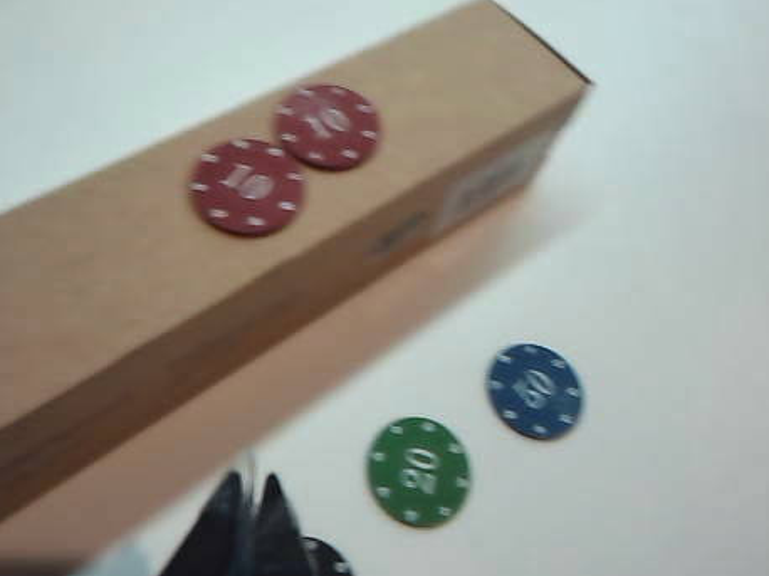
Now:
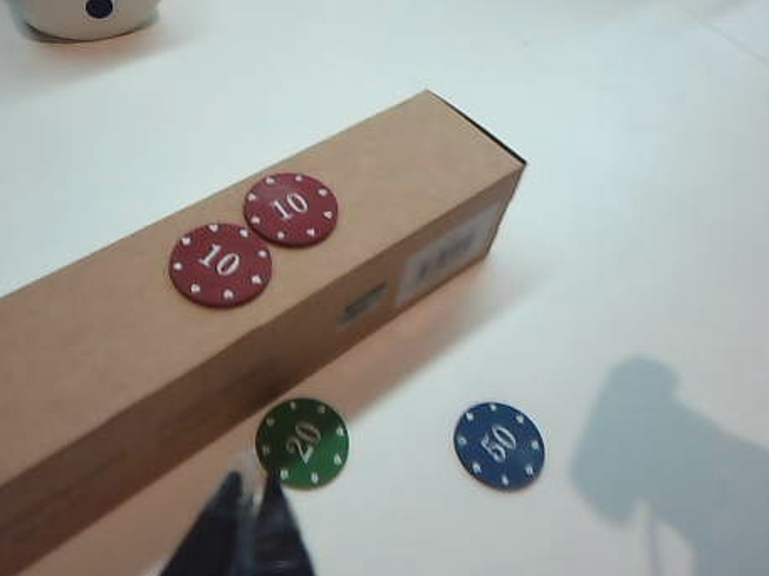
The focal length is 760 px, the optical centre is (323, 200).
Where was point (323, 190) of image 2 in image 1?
[364, 106]
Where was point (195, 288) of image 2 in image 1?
[217, 213]
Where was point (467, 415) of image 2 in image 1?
[502, 357]
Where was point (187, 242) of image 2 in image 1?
[209, 159]
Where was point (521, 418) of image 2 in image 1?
[559, 363]
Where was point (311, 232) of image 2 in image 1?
[350, 154]
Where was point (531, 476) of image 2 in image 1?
[568, 424]
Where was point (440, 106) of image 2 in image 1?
[498, 15]
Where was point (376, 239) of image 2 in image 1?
[421, 166]
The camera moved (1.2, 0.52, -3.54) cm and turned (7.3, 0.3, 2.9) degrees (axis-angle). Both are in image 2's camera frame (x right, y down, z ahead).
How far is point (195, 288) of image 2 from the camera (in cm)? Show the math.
Match in image 1: (217, 213)
Lens distortion: small
Corrected for the turn = (217, 213) rotated by (-7.3, -0.3, -2.9) degrees = (215, 316)
Parallax in y = 316 - 288 = 28 px
Pixels from centre = 316 - 200 = 116 px
Depth = (focal length * move down - pixels from centre * move ahead) / parallax = (760 * 0.52 - 116 * (-3.54)) / 28 = (395.2 - (-410.64)) / 28 = 805.84 / 28 = 28.8 cm
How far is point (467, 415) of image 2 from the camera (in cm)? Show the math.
Match in image 1: (502, 357)
Lens distortion: small
Corrected for the turn = (502, 357) rotated by (-7.3, -0.3, -2.9) degrees = (514, 451)
Parallax in x = 514 - 467 = 47 px
Pixels from centre = 514 - 323 = 191 px
Depth = (focal length * move right - pixels from centre * move ahead) / parallax = (760 * 1.2 - 191 * (-3.54)) / 47 = (912 - (-676.14)) / 47 = 1588.14 / 47 = 33.8 cm
